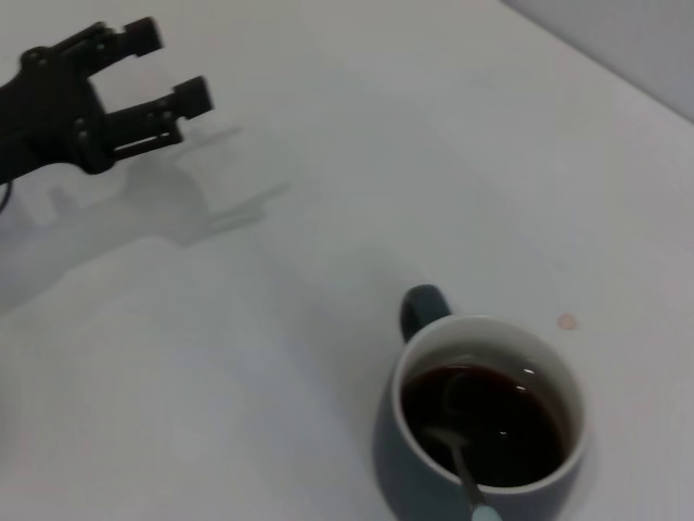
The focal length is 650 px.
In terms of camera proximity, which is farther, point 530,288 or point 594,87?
point 594,87

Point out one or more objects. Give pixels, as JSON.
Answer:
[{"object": "grey cup", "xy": [477, 429]}, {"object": "blue spoon", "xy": [461, 467]}]

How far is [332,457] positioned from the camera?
1.101 feet

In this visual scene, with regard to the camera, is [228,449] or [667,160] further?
[667,160]

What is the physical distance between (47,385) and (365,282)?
0.609 feet

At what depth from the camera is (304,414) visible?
0.349 m

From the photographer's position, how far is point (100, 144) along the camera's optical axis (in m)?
0.334

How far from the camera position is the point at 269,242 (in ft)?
1.366

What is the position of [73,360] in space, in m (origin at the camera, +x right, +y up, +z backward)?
(-0.156, -0.055, -0.367)

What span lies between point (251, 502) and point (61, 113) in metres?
0.214

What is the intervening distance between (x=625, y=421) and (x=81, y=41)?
355 mm

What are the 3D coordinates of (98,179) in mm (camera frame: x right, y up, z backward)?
(-173, 56, -447)

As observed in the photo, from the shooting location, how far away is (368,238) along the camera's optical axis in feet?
1.376

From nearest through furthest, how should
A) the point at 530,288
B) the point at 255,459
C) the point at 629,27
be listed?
the point at 255,459 < the point at 530,288 < the point at 629,27

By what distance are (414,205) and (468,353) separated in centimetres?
14.9

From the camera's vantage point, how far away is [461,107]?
1.617ft

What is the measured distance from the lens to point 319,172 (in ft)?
1.487

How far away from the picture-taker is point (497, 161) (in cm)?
46.1
